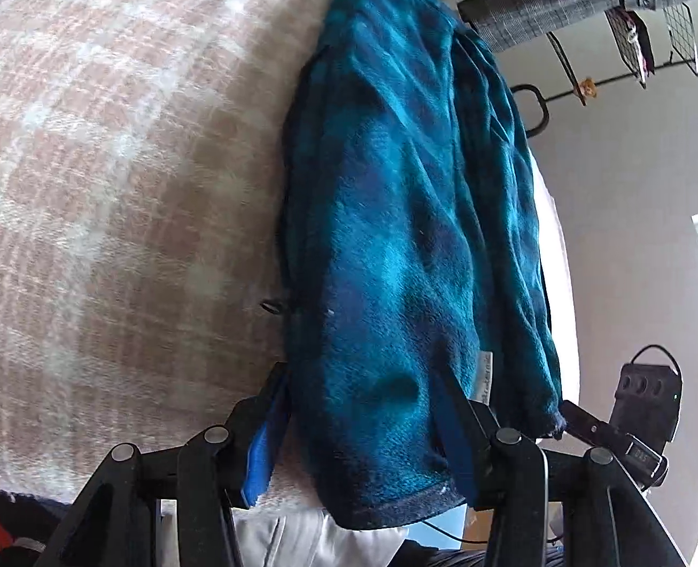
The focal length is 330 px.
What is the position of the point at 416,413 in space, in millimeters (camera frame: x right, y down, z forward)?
(23, 45, 105)

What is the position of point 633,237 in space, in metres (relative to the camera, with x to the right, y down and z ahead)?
(1.125, -0.191, 0.932)

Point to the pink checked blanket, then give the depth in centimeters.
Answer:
(92, 191), 8.7 centimeters

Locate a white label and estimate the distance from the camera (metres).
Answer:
(486,378), 0.150 metres

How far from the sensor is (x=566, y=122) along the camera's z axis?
49.36 inches

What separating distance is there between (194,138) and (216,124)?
0.044ft

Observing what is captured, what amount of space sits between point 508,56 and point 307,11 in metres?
1.505

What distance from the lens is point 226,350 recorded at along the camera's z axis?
112mm

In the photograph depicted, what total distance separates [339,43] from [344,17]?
0.148 ft

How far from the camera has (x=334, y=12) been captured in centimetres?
18.2

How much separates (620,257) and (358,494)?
4.557 feet

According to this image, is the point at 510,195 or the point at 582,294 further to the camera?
the point at 582,294

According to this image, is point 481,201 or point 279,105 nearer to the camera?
point 279,105

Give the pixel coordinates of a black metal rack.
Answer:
(627,47)

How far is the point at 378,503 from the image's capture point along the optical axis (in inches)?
3.40

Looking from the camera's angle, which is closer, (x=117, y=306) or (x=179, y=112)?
(x=117, y=306)

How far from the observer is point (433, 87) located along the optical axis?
0.650ft

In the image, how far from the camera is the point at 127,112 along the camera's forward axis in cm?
9.7

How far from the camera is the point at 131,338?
91mm

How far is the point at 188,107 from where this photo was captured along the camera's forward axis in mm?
115
